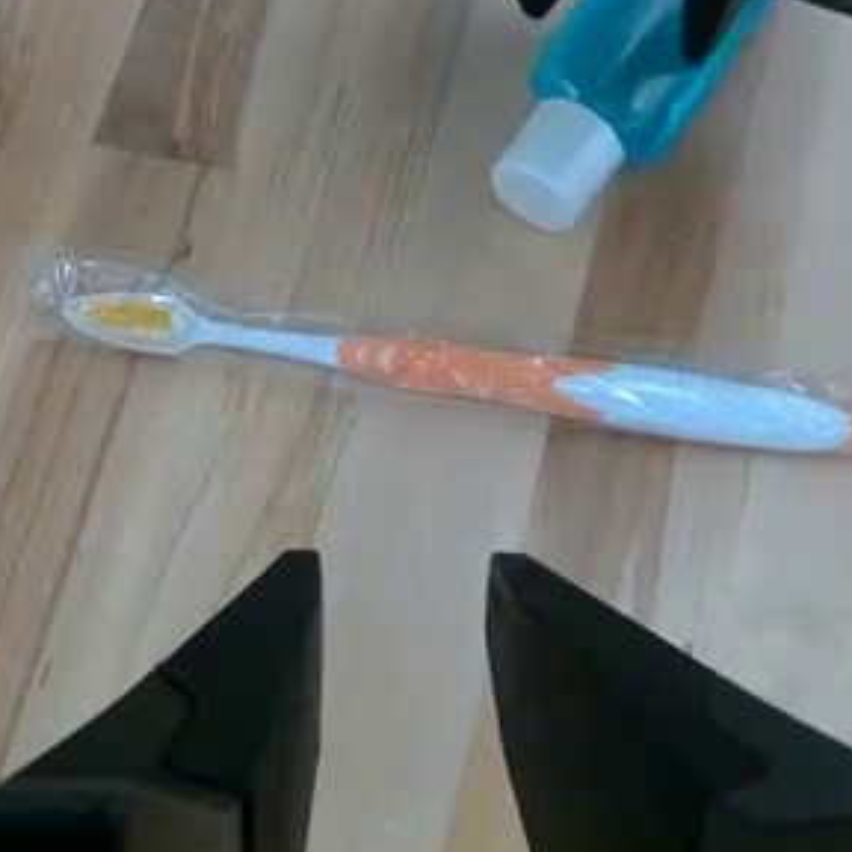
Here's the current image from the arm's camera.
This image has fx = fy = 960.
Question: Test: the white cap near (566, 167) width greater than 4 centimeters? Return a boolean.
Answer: False

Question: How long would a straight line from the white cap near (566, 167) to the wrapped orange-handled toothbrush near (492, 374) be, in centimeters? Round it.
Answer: Best guess: 5 centimeters.

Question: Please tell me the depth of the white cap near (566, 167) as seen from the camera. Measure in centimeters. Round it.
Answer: Around 21 centimeters.

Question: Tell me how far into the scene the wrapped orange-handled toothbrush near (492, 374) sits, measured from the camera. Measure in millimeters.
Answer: 215 millimeters, roughly.

